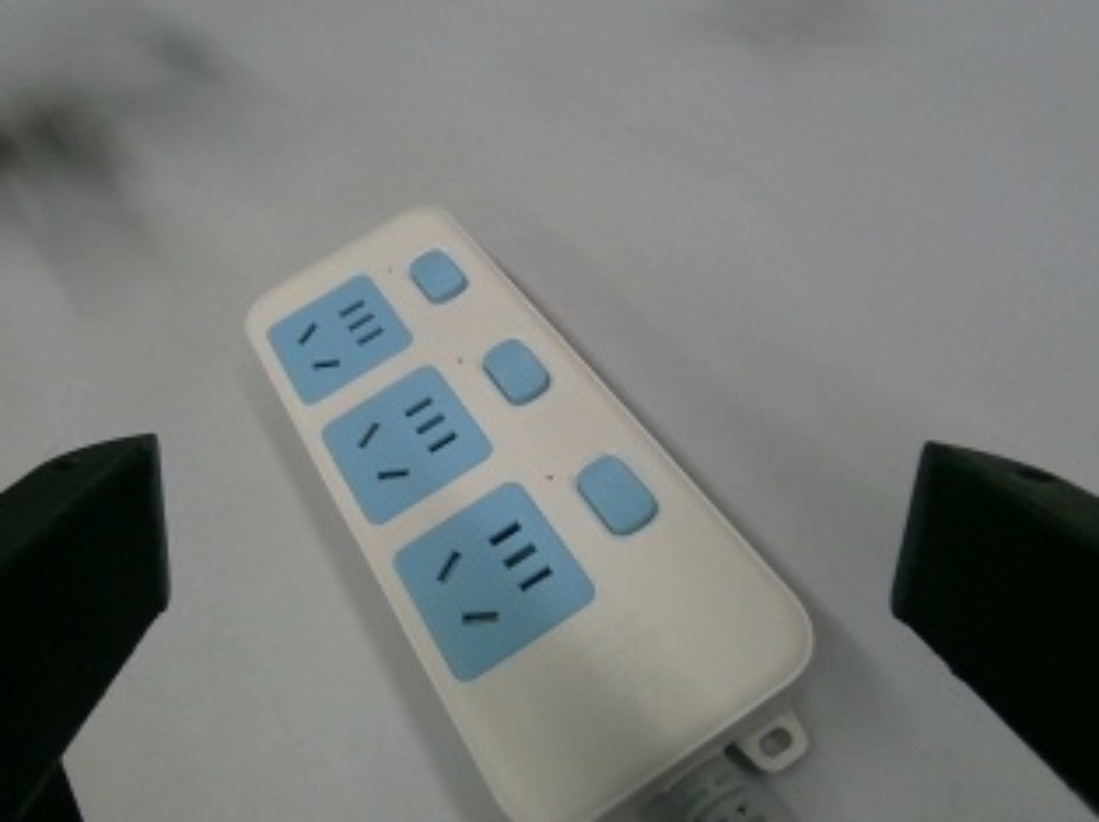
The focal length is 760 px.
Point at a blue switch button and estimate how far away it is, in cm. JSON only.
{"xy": [617, 498], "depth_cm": 16.6}
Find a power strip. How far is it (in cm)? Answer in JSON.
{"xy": [607, 631], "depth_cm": 15.2}
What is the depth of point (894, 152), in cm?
23.6
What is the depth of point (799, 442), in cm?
19.4
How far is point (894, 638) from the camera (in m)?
0.165
